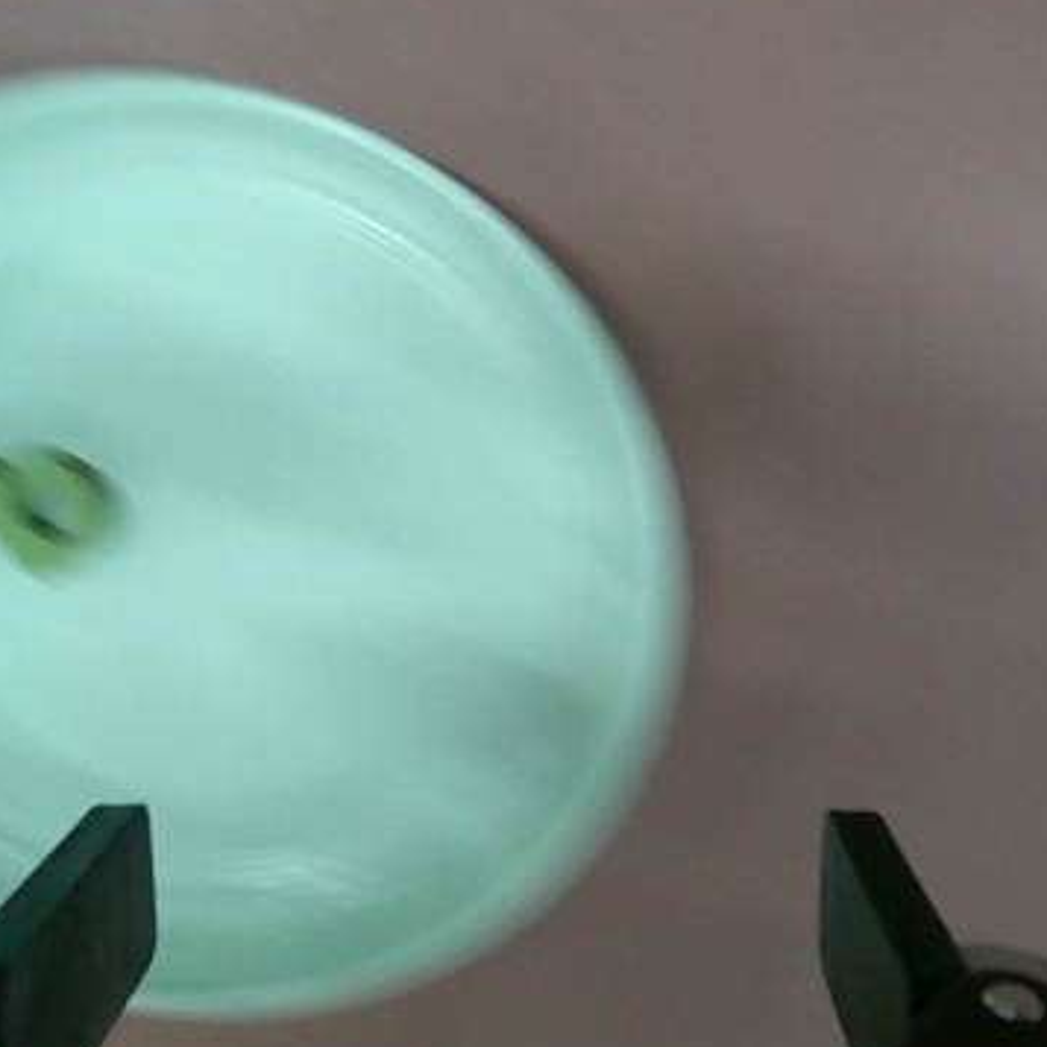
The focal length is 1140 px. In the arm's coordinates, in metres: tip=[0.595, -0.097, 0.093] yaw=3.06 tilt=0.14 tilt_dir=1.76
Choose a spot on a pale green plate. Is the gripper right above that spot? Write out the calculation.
Pale green plate: pixel (142, 444)
Where the gripper would land: (495, 631)
Error right in the picture ~ -0.075 m
Error up in the picture ~ 0.045 m
Picture right, in the arm's axes = (cos(yaw), sin(yaw)) = (cos(3.06), sin(3.06)) = (-0.997, 0.082)
Picture up, in the arm's axes = (-sin(yaw), cos(yaw)) = (-0.082, -0.997)
Move = error right * picture right + error up * picture up = -0.075 * (-0.997, 0.082) + 0.045 * (-0.082, -0.997) = (0.071, -0.051) m
Target = tip + move = (0.595, -0.097) + (0.071, -0.051) = (0.666, -0.148) m
Distance to move = sqrt(0.071**2 + (-0.051)**2) = 0.087 m
Lined up (within 0.02 m)? 0.087 >= 0.02, so no
